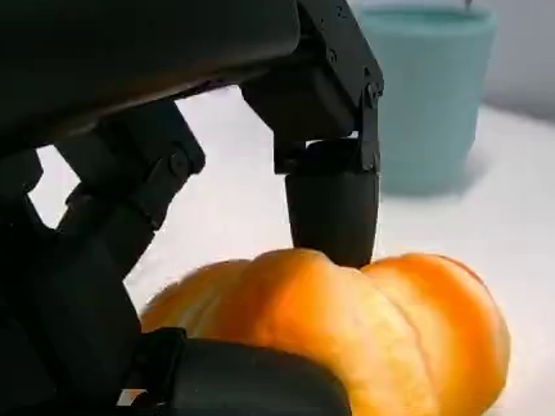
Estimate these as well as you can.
1. How far does the camera sit from point x=224, y=198?
The camera is 301 mm from point x=224, y=198.
2. I'm trying to tell which is farther from the camera, point x=425, y=212 or point x=532, y=114.
Farther: point x=532, y=114
3. Is the camera more than 200 mm away from point x=542, y=145?
yep
4. What's the camera depth reading for point x=528, y=116?
About 401 mm from the camera.
